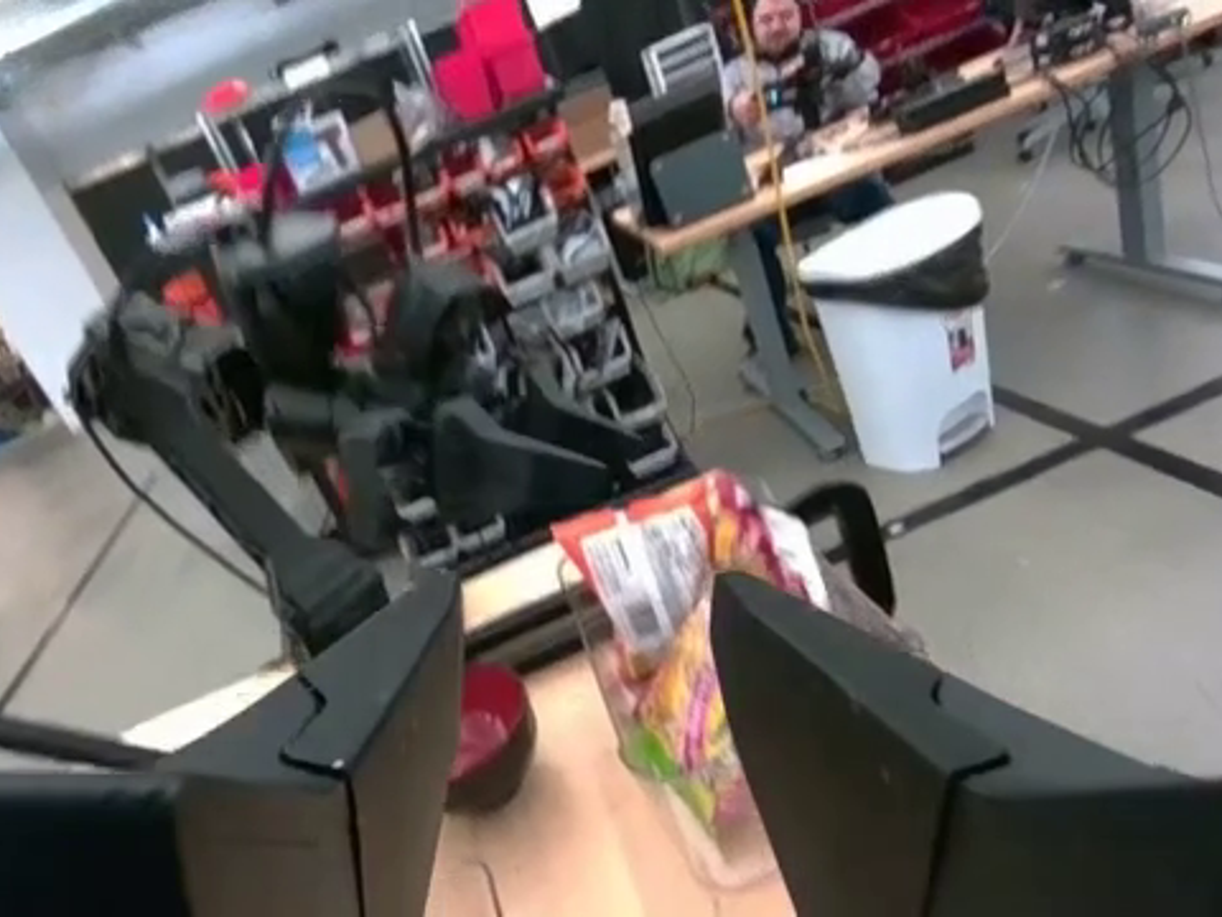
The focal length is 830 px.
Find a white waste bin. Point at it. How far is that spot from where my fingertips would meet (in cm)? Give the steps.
Where the fingertips would meet: pixel (585, 603), depth ≈ 10.9 cm
White waste bin: pixel (910, 317), depth ≈ 191.5 cm
Forward = object depth − fingertip depth = 191.5 − 10.9 = 180.6 cm
Right of the fingertips ≈ 93.4 cm
Down from the fingertips ≈ -36.0 cm
Distance = √(forward² + right² + down²) = √(180.6² + 93.4² + (-36.0)²) = 206.5 cm
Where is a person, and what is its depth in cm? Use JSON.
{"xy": [795, 54], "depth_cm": 257.6}
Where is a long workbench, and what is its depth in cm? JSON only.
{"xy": [910, 154], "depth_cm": 198.4}
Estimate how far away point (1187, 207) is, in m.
2.765
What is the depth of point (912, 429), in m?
2.055
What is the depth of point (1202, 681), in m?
1.316
